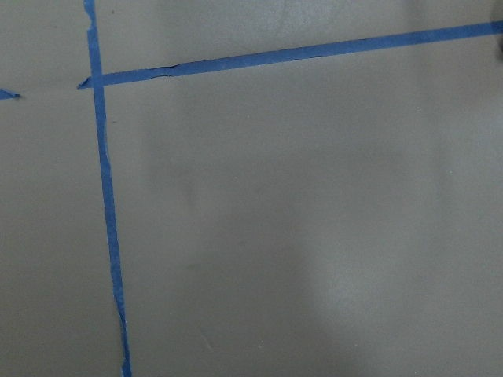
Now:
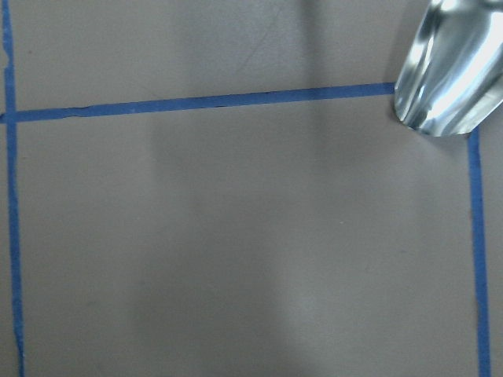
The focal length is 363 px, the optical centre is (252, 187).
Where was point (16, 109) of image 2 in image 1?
[102, 72]
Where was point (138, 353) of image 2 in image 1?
[241, 314]
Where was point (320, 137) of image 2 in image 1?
[423, 83]
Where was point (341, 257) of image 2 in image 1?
[449, 207]
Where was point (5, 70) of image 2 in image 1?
[88, 32]
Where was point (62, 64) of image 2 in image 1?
[147, 22]
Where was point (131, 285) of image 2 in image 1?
[231, 246]
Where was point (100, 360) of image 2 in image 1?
[202, 322]
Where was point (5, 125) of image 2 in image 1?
[91, 89]
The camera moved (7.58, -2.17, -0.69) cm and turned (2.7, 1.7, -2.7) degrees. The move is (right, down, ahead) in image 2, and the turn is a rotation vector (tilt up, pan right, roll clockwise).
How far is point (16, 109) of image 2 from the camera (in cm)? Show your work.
Same point in image 1: (102, 72)
Lens distortion: small
With the camera's turn undone = (102, 72) rotated by (-2.7, -1.7, 2.7) degrees = (97, 82)
Disparity in x = 97 - 16 = 81 px
Pixels from centre = 97 - 252 = -155 px
Depth = (focal length × move right - pixels from centre × move ahead) / disparity = (363 × 7.58 - (-155) × (-0.69)) / 81 = (2751.54 - 106.95) / 81 = 2644.59 / 81 = 32.6 cm
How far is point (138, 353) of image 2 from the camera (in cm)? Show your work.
Same point in image 1: (241, 314)
Lens distortion: small
With the camera's turn undone = (241, 314) rotated by (-2.7, -1.7, 2.7) degrees = (223, 333)
Disparity in x = 223 - 138 = 85 px
Pixels from centre = 223 - 252 = -29 px
Depth = (focal length × move right - pixels from centre × move ahead) / disparity = (363 × 7.58 - (-29) × (-0.69)) / 85 = (2751.54 - 20.01) / 85 = 2731.53 / 85 = 32.1 cm
